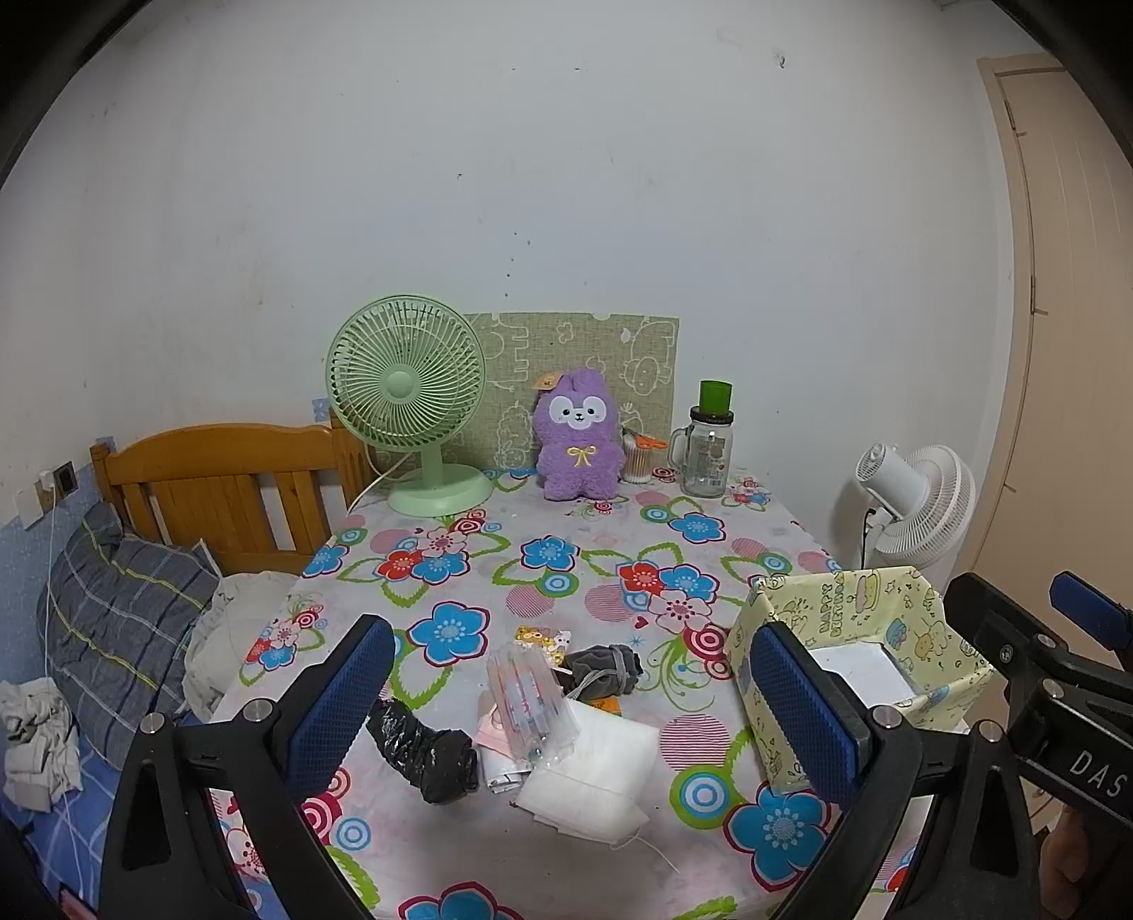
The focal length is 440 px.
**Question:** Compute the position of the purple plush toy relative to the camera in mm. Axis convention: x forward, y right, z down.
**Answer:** (691, 8, -124)

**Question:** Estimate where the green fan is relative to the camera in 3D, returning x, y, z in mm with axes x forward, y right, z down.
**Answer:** (502, -205, -170)

